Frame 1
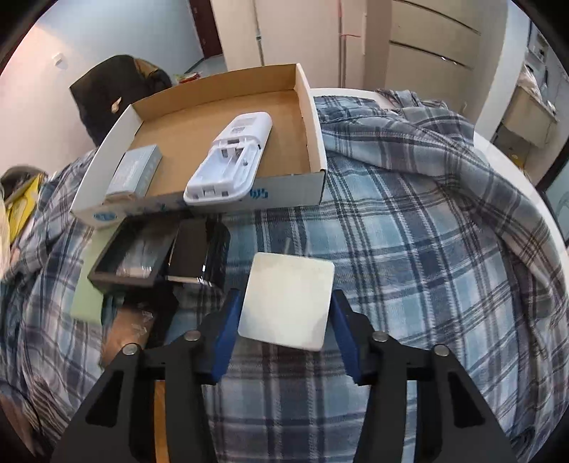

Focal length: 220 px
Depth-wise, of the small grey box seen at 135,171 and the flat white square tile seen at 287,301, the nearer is the flat white square tile.
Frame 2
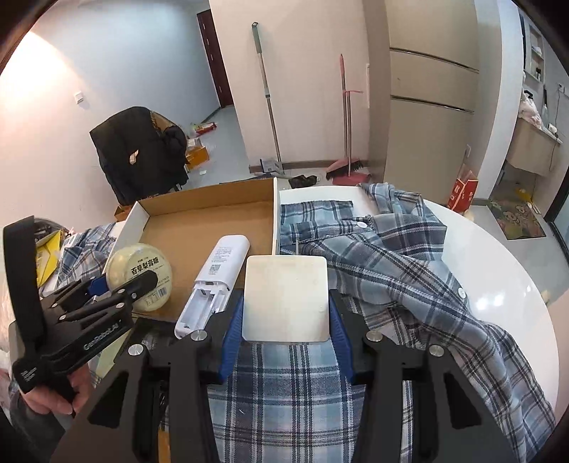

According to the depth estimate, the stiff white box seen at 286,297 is 11.3 cm from the camera.
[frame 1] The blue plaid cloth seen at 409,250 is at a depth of 13.6 cm.
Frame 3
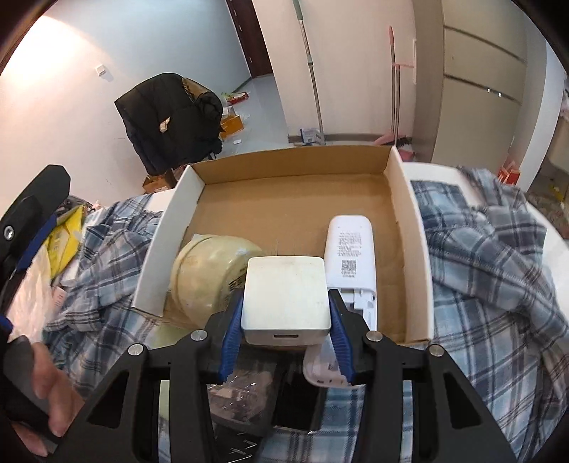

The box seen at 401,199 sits 17.5 cm from the camera.
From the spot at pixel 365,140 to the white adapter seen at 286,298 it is 161.4 cm.
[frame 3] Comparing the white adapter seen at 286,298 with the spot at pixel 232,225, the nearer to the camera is the white adapter seen at 286,298.
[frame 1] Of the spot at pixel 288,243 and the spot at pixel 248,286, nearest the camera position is the spot at pixel 248,286.
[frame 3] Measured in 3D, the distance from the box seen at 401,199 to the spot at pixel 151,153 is 147.2 cm.
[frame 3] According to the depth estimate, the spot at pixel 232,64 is 262.7 cm from the camera.
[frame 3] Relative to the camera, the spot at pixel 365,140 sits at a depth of 140.8 cm.
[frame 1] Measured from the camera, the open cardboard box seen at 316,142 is 13.7 cm away.
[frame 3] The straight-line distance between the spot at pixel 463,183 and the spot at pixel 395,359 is 26.9 cm.
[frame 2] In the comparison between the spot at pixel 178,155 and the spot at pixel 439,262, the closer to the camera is the spot at pixel 439,262.
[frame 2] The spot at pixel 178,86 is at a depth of 226.8 cm.
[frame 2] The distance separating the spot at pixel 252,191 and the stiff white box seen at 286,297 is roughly 20.7 cm.
